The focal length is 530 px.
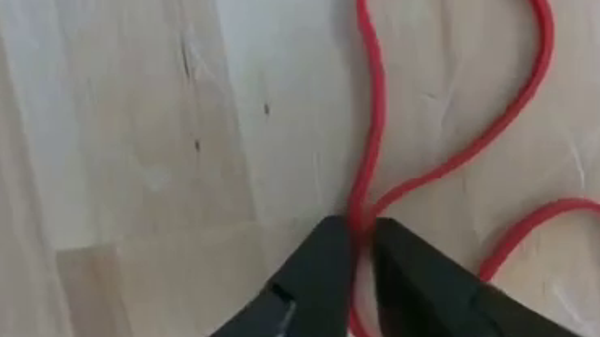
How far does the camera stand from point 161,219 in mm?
93

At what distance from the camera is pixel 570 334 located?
0.064 m

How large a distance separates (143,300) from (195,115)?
0.113ft

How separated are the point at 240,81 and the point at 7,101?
0.039 m

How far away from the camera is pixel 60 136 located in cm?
9.0

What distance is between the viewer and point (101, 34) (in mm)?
87

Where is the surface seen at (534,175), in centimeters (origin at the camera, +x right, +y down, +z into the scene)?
(4.1, 0.1, 9.0)

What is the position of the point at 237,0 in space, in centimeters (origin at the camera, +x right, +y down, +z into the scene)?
(-1.0, -2.7, 8.6)

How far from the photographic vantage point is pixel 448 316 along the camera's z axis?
6.8 centimetres

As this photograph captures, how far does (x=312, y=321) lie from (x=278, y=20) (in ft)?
0.159

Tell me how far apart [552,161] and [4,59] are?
94 mm

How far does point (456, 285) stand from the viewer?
0.075 metres

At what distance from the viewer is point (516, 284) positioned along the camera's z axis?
94 mm

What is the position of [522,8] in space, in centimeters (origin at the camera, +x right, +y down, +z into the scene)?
(3.7, -2.7, 8.6)

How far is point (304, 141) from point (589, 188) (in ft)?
0.167

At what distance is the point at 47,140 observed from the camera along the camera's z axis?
0.297 feet

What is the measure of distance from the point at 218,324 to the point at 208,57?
0.154 feet

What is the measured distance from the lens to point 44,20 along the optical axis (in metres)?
0.087
